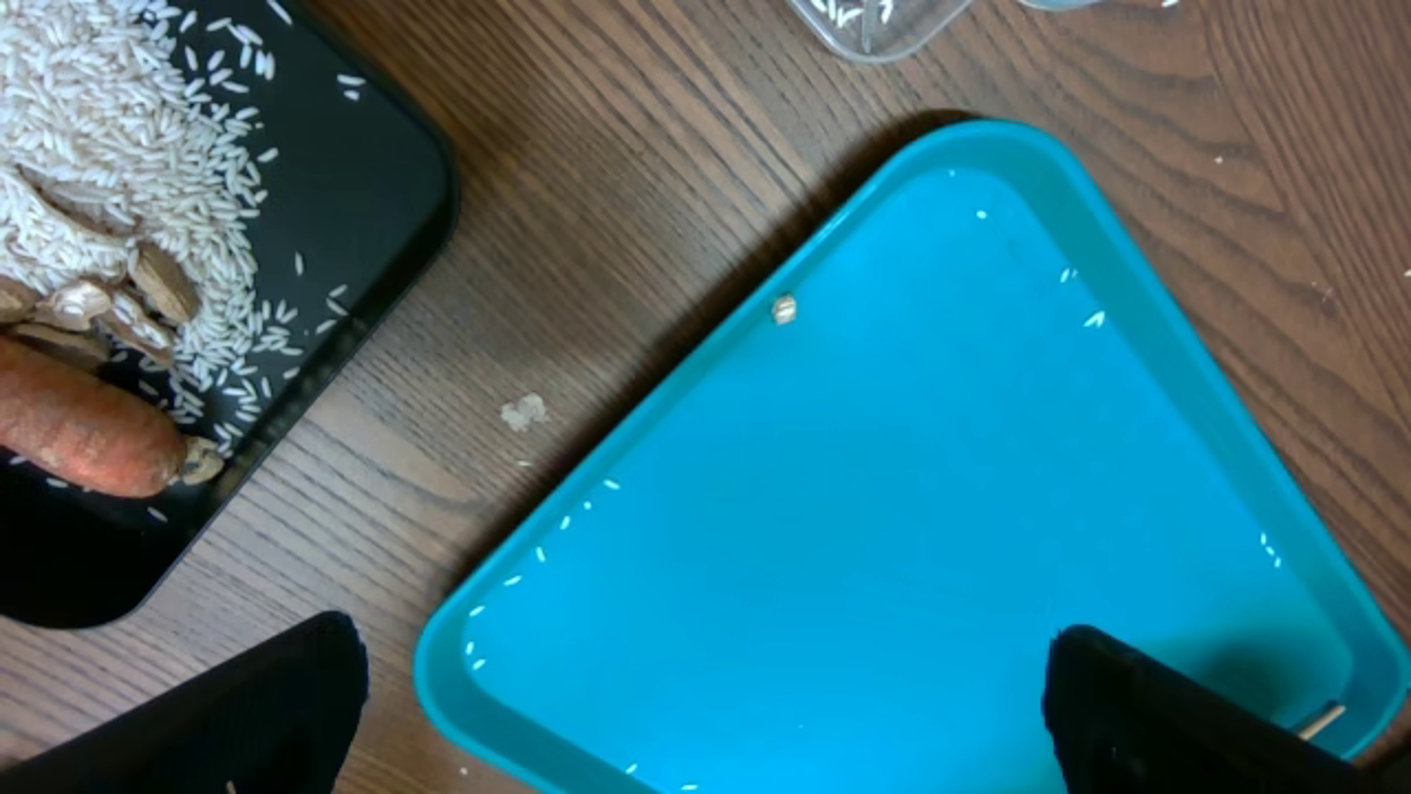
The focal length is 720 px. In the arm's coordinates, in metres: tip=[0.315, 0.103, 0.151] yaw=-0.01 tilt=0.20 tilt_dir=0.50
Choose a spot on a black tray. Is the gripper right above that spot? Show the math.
Black tray: at (351, 199)
Spot straight below the gripper: (624, 335)
Gap right in the image: about -0.079 m
Gap up in the image: about 0.045 m
Image right, in the arm's axes = (cos(yaw), sin(yaw)) = (cos(-0.01), sin(-0.01)) = (1.000, -0.010)
Image up, in the arm's axes = (-sin(yaw), cos(yaw)) = (0.010, 1.000)
Move = gap right * image right + gap up * image up = -0.079 * (1.000, -0.010) + 0.045 * (0.010, 1.000) = (-0.079, 0.046) m
New position = tip + move = (0.315, 0.103) + (-0.079, 0.046) = (0.236, 0.149) m
Length of the move = sqrt((-0.079)^2 + 0.046^2) = 0.091 m
Lined up (within 0.02 m)? 0.091 >= 0.02, so no
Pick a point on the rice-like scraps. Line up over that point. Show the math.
Rice-like scraps: at (133, 133)
Spot straight below the gripper: (624, 335)
Gap right in the image: about -0.132 m
Gap up in the image: about 0.064 m
Image right, in the arm's axes = (cos(yaw), sin(yaw)) = (cos(-0.01), sin(-0.01)) = (1.000, -0.010)
Image up, in the arm's axes = (-sin(yaw), cos(yaw)) = (0.010, 1.000)
Move = gap right * image right + gap up * image up = -0.132 * (1.000, -0.010) + 0.064 * (0.010, 1.000) = (-0.131, 0.065) m
New position = tip + move = (0.315, 0.103) + (-0.131, 0.065) = (0.184, 0.168) m
Length of the move = sqrt((-0.131)^2 + 0.065^2) = 0.146 m
Already lined up (within 0.02 m)? 0.146 >= 0.02, so no
